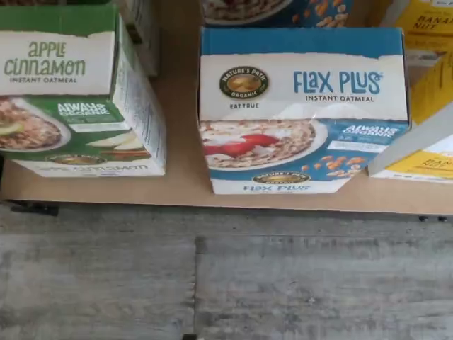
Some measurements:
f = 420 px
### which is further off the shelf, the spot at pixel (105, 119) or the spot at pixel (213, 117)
spot at pixel (213, 117)

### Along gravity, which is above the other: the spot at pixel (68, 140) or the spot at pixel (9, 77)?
spot at pixel (9, 77)

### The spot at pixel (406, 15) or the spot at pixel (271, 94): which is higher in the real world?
spot at pixel (271, 94)

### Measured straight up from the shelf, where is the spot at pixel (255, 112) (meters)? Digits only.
0.205

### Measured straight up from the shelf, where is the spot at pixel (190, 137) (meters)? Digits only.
0.000

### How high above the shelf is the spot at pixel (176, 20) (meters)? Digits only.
0.000

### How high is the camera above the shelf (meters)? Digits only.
0.440

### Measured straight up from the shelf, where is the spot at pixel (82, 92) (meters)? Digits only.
0.202

